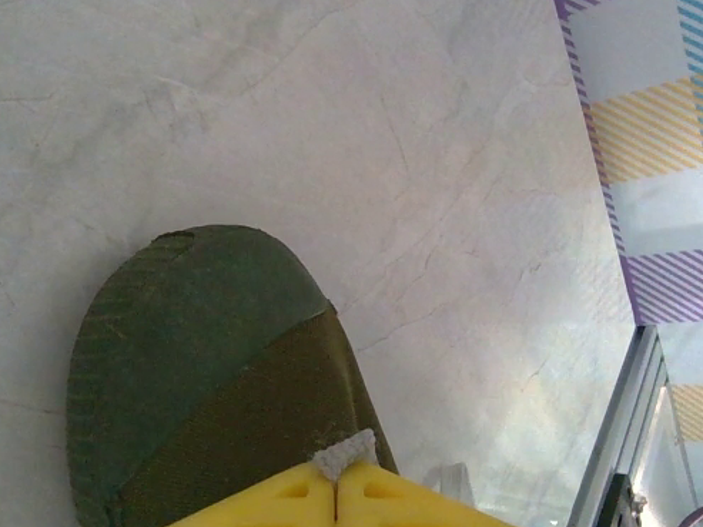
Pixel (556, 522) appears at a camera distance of 39 cm.
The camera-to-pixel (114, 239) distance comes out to 17 cm.
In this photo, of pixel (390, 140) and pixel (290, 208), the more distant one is pixel (390, 140).
